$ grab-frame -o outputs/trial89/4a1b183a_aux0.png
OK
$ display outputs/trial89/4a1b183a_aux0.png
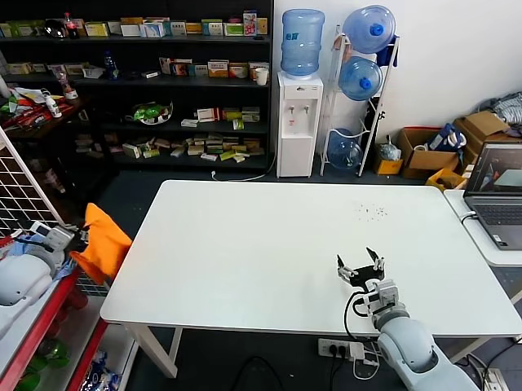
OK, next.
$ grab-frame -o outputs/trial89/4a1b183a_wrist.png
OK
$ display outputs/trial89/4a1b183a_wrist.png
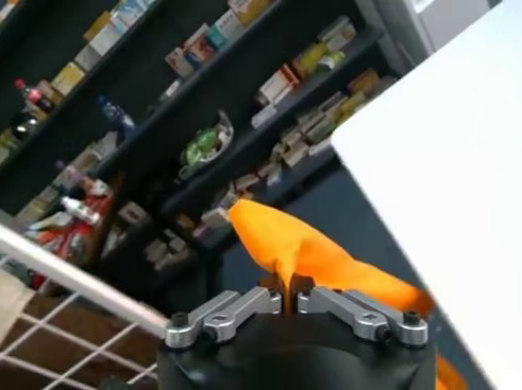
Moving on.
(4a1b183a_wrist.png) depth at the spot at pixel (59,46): 1.59m
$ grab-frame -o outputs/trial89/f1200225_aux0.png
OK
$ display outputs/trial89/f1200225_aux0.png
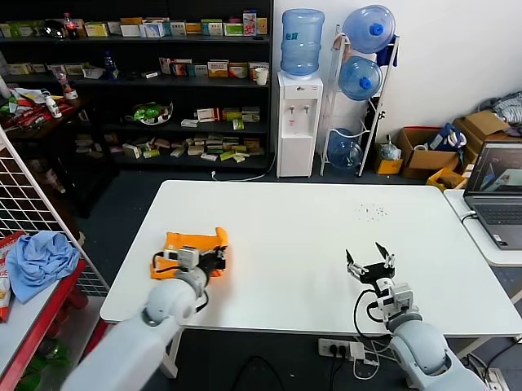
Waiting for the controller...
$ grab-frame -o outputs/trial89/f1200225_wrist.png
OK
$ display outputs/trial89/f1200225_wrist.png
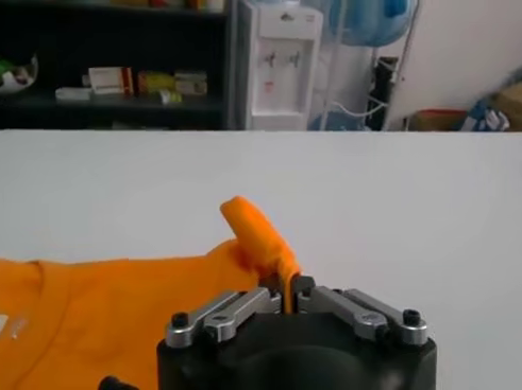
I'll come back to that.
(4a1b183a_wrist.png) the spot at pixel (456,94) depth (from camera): 0.47m
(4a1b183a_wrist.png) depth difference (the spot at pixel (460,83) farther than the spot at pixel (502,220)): 0.15m
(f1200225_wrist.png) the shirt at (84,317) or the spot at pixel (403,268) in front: The shirt at (84,317)
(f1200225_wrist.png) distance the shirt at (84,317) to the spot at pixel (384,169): 0.42m
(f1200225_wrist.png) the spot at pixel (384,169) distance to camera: 0.52m
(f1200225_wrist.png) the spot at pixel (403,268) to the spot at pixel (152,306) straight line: 0.24m
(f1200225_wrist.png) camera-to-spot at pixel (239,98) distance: 1.58m
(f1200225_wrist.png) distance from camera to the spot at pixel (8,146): 0.49m
